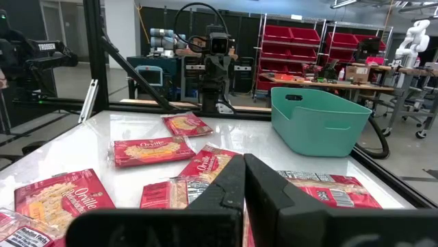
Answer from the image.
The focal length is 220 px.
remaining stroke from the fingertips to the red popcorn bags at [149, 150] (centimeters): 32.1
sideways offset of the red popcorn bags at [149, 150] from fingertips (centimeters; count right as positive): -15.9
